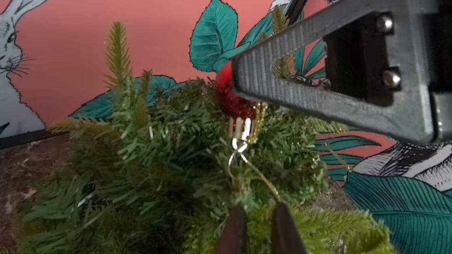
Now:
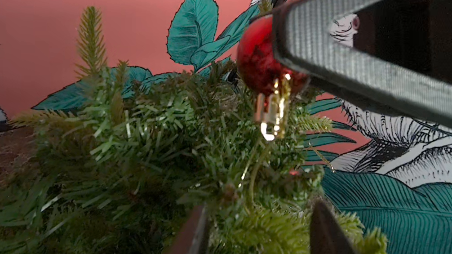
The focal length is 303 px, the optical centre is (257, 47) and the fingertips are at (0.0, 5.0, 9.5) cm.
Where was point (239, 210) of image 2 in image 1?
[247, 201]
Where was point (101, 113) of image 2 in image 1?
[127, 117]
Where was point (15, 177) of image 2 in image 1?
[55, 176]
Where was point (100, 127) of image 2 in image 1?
[126, 130]
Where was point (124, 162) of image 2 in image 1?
[148, 161]
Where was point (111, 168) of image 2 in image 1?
[137, 168]
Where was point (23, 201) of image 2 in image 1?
[62, 197]
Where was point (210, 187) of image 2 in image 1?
[223, 182]
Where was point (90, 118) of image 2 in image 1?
[117, 122]
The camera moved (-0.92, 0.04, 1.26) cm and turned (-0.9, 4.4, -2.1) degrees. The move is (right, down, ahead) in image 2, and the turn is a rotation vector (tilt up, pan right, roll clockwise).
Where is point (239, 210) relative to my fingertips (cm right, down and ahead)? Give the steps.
In image 1: (247, 201)
Lens distortion: small
Without the rotation = (247, 201) rotated by (0.9, -4.4, 2.1) degrees = (218, 195)
Shift in x = 218 - 239 = -21 px
Pixels from centre = 218 - 257 = -39 px
Depth = (focal length * move right - pixels from centre * move ahead) / shift = (303 * (-0.92) - (-39) * 1.26) / (-21) = (-278.76 - (-49.14)) / (-21) = -229.62 / (-21) = 10.9 cm
Right of the camera ≈ -0.7 cm
Down from the camera ≈ 5.5 cm
Offset = (right, down, depth) - fingertips = (-0.7, 5.5, 10.9) - (0.0, 5.0, 9.5) = (-0.7, 0.5, 1.4) cm
Between the fingers? maybe
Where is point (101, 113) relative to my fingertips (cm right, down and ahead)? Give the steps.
In image 1: (127, 117)
Lens distortion: small
Without the rotation = (127, 117) rotated by (0.9, -4.4, 2.1) degrees = (96, 109)
Shift in x = 96 - 101 = -5 px, too small to triangulate
Depth by eye ≈ 14.8 cm
Right of the camera ≈ -7.6 cm
Down from the camera ≈ 3.0 cm
Offset = (right, down, depth) - fingertips = (-7.6, 3.0, 14.8) - (0.0, 5.0, 9.5) = (-7.6, -2.0, 5.3) cm
Between the fingers? no
